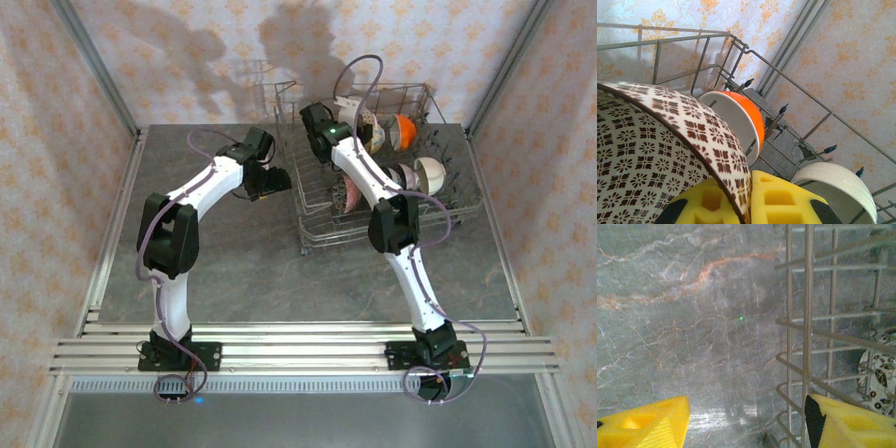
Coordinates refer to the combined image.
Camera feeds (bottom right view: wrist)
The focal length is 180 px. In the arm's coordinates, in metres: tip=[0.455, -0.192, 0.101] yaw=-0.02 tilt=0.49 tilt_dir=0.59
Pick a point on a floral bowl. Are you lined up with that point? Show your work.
Floral bowl: at (882, 373)
Going straight down, the gripper lands at: (710, 360)
Error right in the picture ≈ 0.200 m
Error up in the picture ≈ -0.036 m
Picture right, in the arm's axes = (cos(yaw), sin(yaw)) = (cos(-0.02), sin(-0.02)) = (1.000, -0.020)
Picture up, in the arm's axes = (-sin(yaw), cos(yaw)) = (0.020, 1.000)
Move = error right × picture right + error up × picture up = 0.200 × (1.000, -0.020) + (-0.036) × (0.020, 1.000) = (0.199, -0.040) m
Goal = tip + move = (0.455, -0.192) + (0.199, -0.040) = (0.654, -0.232) m
Distance to move = √(0.199² + (-0.040)²) = 0.203 m
Lined up (within 0.02 m)? 0.203 ≥ 0.02, so no
